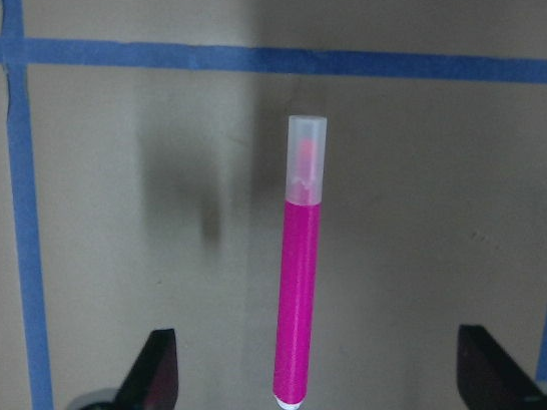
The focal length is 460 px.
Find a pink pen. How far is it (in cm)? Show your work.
Position in the image: (308, 129)
Opposite edges: (281, 262), (314, 263)
Size in the image = √((314 − 281)² + (263 − 262)²) = 33 px
True size ≈ 1.5 cm
Distance from the camera = focal length × true size ÷ size in the image = 460 × 1.5 ÷ 33 = 20.9 cm
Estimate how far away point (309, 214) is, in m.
0.196
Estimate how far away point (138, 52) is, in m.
0.188
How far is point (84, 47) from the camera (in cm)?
18.7
